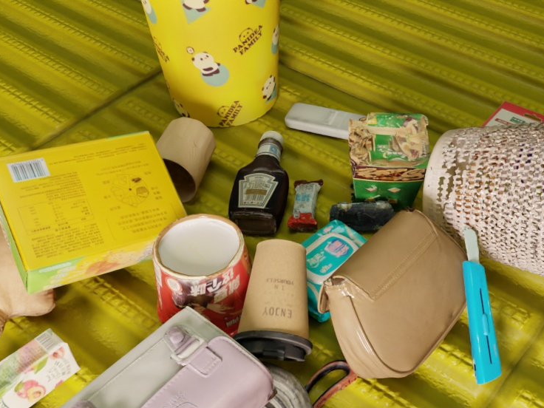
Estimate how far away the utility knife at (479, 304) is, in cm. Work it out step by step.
Edges: (465, 228), (489, 382)
Real size across the line of sight ~ 18.4 cm
Size in pixels = sqrt((489 - 465)**2 + (382 - 228)**2) = 156 px
Focal length ~ 680 px
Distance = focal length * real size / size in pixels = 680 * 18.4 / 156 = 80.2 cm
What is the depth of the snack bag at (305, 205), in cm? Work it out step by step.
Edges: (307, 180), (301, 232)
Real size across the line of sight ~ 7.5 cm
Size in pixels = sqrt((307 - 301)**2 + (232 - 180)**2) = 52 px
Distance = focal length * real size / size in pixels = 680 * 7.5 / 52 = 98.1 cm
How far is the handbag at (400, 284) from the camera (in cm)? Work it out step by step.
Edges: (341, 353), (455, 239)
Real size across the line of sight ~ 18.8 cm
Size in pixels = sqrt((455 - 341)**2 + (353 - 239)**2) = 161 px
Distance = focal length * real size / size in pixels = 680 * 18.8 / 161 = 79.4 cm
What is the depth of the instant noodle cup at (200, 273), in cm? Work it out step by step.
Edges: (225, 218), (226, 333)
Real size across the line of sight ~ 14.2 cm
Size in pixels = sqrt((226 - 225)**2 + (333 - 218)**2) = 115 px
Distance = focal length * real size / size in pixels = 680 * 14.2 / 115 = 84.0 cm
